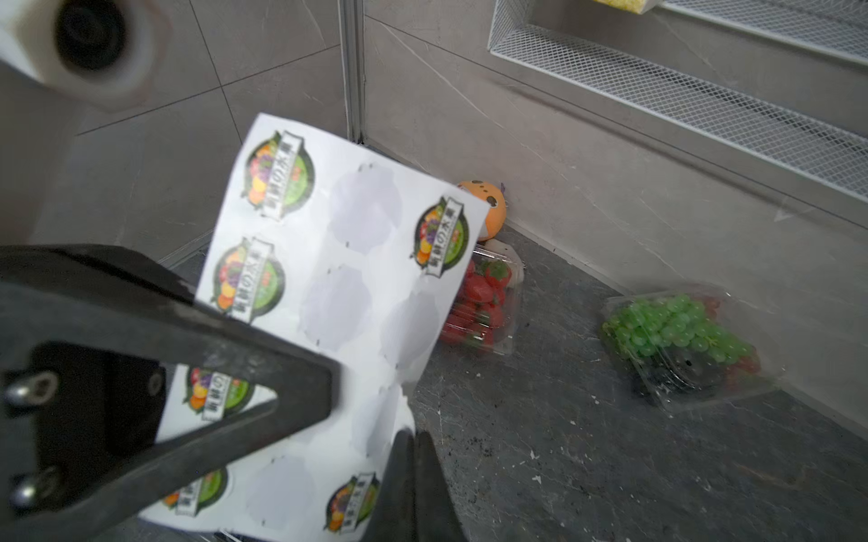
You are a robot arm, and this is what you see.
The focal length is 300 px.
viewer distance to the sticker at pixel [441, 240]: 9.0cm
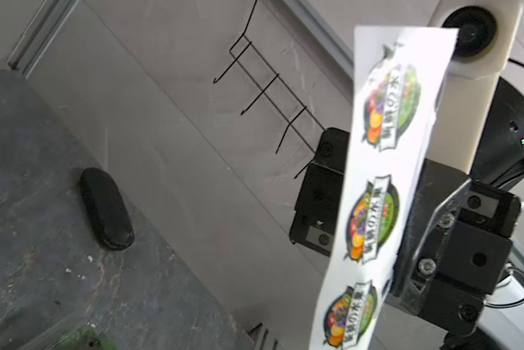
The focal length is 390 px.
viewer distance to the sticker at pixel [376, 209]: 9.5cm
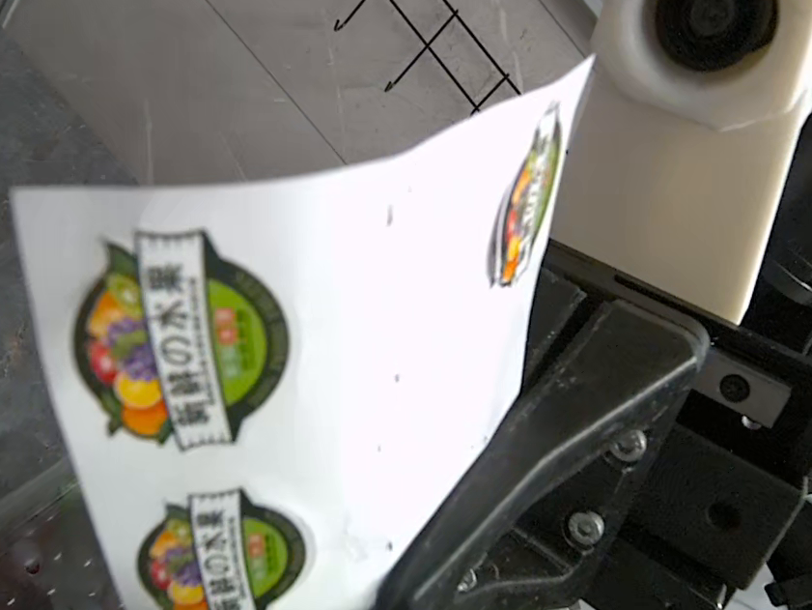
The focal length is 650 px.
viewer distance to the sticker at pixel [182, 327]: 5.7cm
